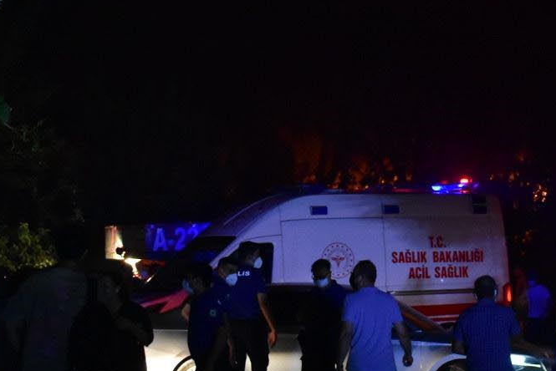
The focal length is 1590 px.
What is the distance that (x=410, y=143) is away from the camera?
3982 cm

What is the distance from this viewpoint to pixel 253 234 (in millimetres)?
23203

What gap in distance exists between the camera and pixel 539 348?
66.0ft

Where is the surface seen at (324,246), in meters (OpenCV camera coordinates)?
(0.70, 0.90, 23.54)

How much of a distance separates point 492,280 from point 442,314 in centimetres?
1169

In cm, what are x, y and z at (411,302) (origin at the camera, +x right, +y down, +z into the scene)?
(206, 181, 2439)

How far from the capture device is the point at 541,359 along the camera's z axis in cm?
1927

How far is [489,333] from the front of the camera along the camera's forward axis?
13017 mm

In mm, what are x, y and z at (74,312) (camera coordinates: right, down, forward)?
(-1329, 836, 10502)

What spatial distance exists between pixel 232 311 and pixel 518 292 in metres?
9.83

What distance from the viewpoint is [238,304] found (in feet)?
53.7

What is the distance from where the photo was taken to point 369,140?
132 feet

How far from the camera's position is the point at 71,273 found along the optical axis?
1069 cm

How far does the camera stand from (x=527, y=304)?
2517 cm
